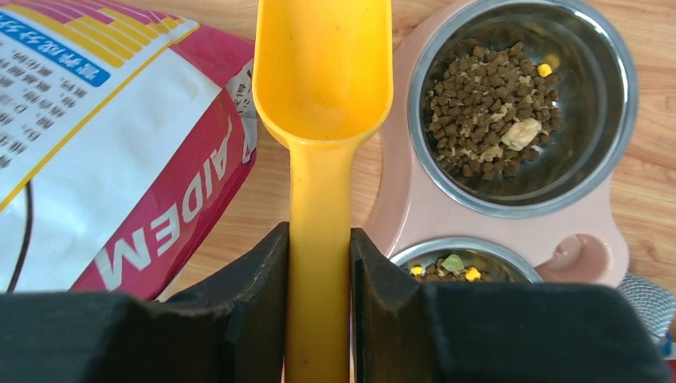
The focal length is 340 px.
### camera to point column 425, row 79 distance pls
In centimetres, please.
Roughly 20.6 centimetres

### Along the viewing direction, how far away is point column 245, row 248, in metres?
Roughly 0.273 metres

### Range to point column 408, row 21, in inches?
Roughly 9.8 inches

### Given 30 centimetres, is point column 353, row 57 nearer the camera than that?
Yes

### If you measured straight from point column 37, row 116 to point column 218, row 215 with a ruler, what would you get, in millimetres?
Roughly 96 millimetres

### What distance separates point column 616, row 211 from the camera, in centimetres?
Roughly 25.6 centimetres

